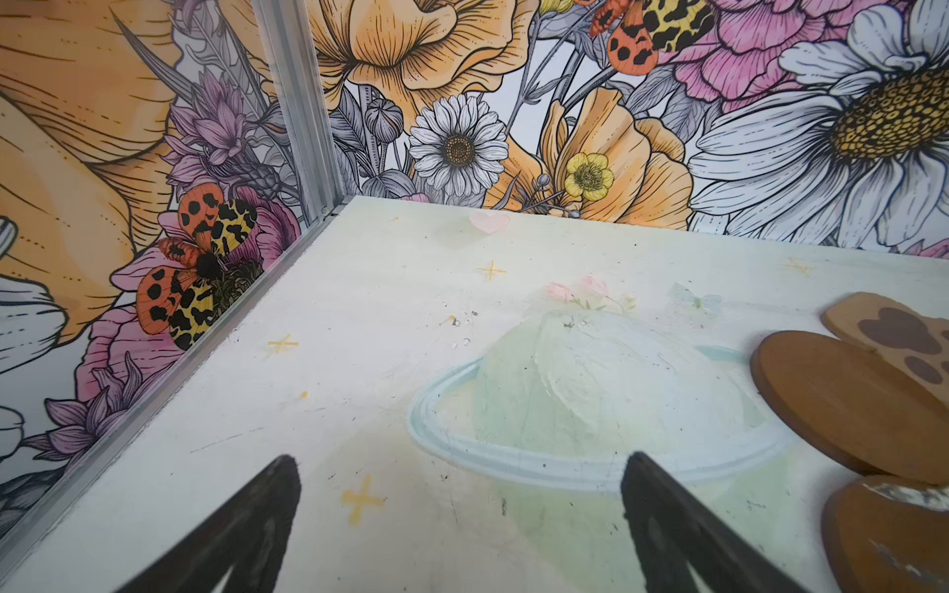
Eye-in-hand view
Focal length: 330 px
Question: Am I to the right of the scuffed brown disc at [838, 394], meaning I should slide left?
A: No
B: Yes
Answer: A

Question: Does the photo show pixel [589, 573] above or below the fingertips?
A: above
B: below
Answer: B

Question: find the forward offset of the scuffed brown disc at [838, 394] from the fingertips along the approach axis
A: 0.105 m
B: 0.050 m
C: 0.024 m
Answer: A

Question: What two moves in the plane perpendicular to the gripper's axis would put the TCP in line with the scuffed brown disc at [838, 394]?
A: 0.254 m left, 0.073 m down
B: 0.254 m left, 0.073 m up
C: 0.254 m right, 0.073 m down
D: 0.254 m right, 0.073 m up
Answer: C

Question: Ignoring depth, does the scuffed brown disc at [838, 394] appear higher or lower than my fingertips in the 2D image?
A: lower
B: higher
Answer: B

